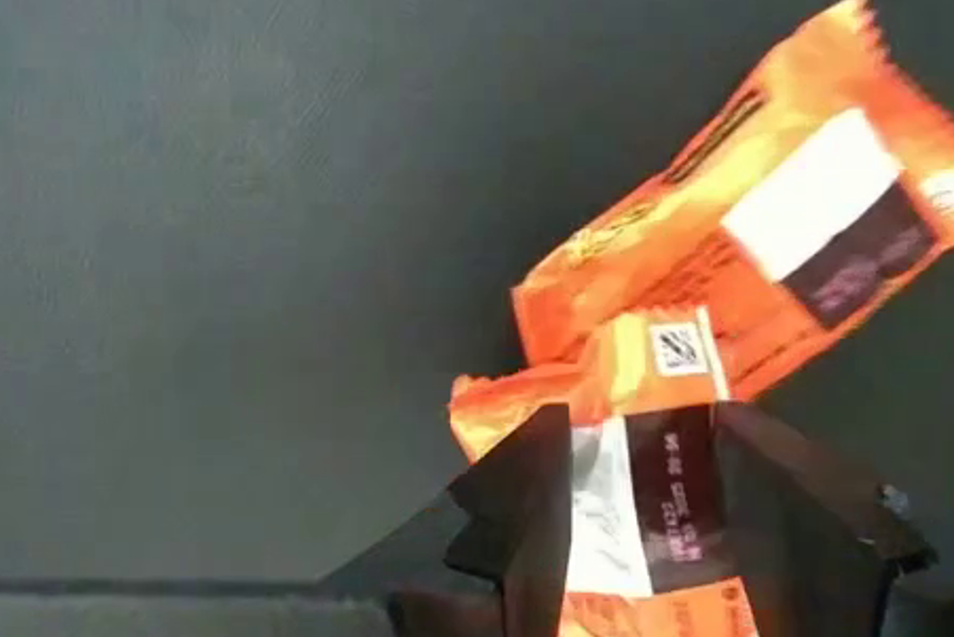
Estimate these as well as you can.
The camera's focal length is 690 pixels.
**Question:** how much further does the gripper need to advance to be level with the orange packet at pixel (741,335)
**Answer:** 0.018 m

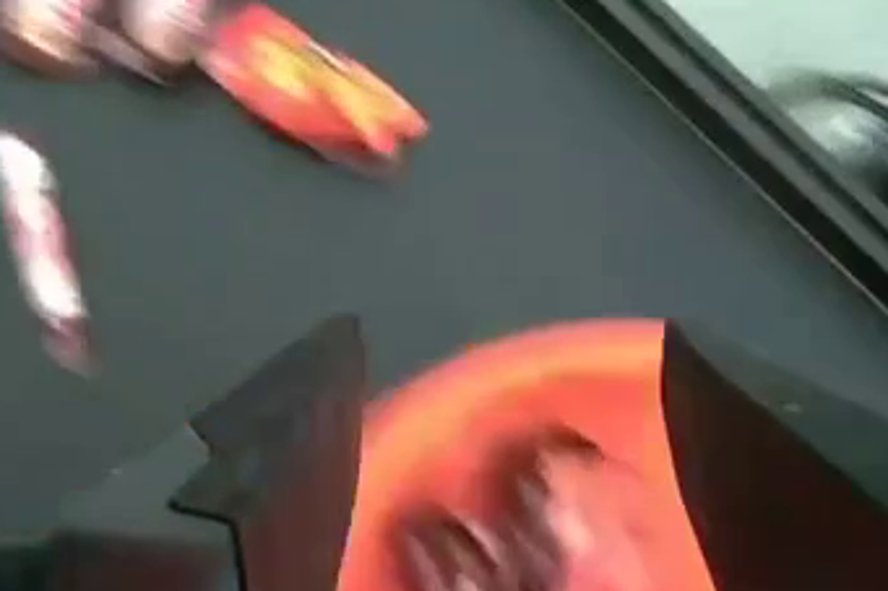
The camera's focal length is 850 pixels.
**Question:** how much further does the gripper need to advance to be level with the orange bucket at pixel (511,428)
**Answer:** 0.128 m

